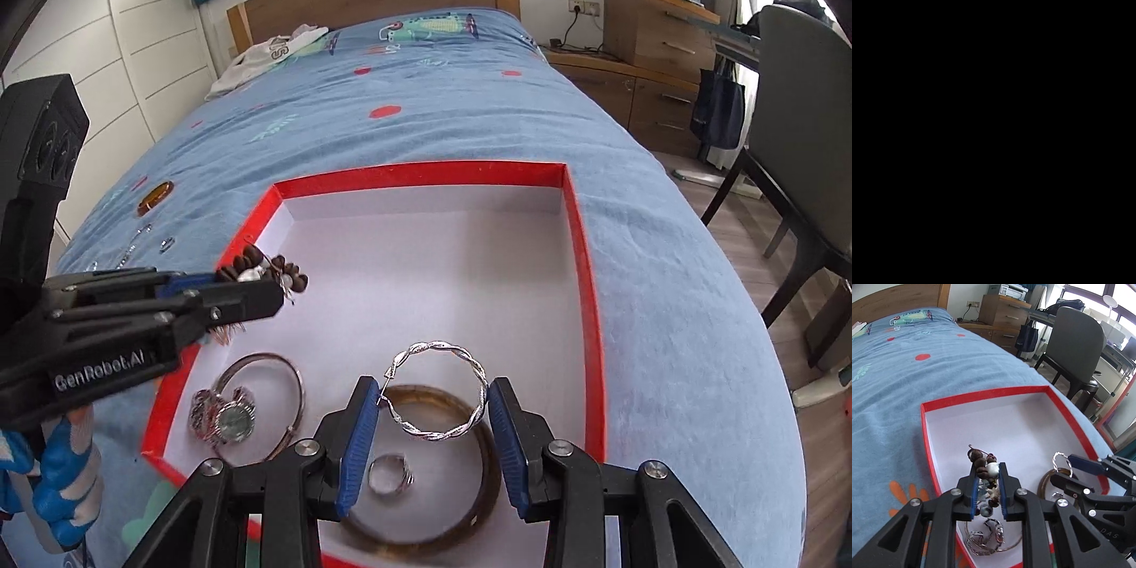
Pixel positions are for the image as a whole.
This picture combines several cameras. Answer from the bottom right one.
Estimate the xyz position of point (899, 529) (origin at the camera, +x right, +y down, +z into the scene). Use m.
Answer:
(-0.049, 0.054, 0.041)

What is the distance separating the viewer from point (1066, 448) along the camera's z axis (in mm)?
193

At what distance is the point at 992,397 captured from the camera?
0.18 metres

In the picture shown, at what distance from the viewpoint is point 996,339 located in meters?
1.38

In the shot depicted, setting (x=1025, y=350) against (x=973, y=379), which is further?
(x=1025, y=350)

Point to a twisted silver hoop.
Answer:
(1062,460)

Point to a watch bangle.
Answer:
(989, 539)

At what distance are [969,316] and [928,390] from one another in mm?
1739

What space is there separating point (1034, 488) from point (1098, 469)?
3.53 inches

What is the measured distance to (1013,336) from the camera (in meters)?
1.44

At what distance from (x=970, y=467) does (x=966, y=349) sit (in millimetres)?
360

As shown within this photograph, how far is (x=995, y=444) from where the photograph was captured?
0.17 m

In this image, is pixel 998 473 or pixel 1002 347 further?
pixel 1002 347

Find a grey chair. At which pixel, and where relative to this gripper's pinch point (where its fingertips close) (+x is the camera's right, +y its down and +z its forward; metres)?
(1075, 349), offset (0.522, -0.523, 0.498)

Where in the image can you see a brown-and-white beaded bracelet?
(984, 467)

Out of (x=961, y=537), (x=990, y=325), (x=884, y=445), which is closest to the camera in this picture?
(x=961, y=537)

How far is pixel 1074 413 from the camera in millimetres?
272

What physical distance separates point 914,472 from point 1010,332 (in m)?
1.76

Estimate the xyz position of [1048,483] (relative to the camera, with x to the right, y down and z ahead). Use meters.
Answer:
(0.072, 0.075, 0.153)

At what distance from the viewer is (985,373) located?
0.899ft

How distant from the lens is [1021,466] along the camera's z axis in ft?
0.53
